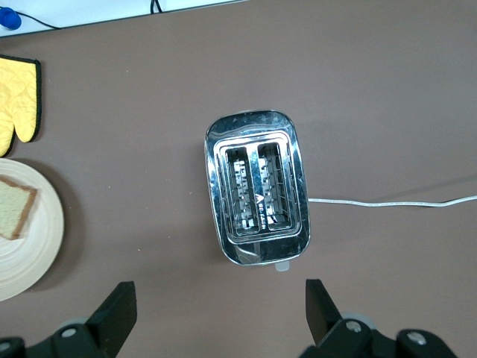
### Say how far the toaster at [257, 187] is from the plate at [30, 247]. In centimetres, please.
53.3 centimetres

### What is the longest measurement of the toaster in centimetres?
24.6 centimetres

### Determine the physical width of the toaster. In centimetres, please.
15.5 centimetres

